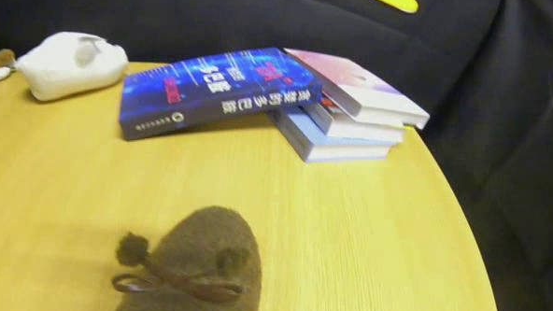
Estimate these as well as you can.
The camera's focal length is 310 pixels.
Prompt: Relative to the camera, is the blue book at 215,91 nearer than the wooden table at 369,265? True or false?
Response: False.

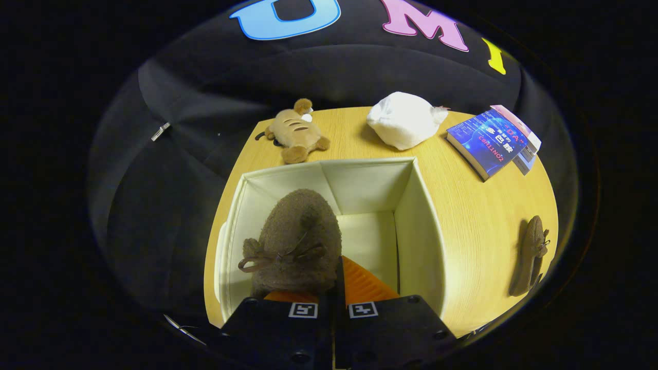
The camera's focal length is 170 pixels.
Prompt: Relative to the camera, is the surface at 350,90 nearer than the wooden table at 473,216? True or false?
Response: False.

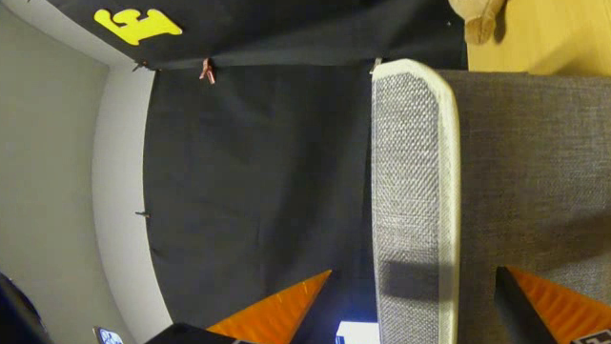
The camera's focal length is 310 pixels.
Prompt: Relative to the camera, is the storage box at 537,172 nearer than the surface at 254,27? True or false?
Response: True.

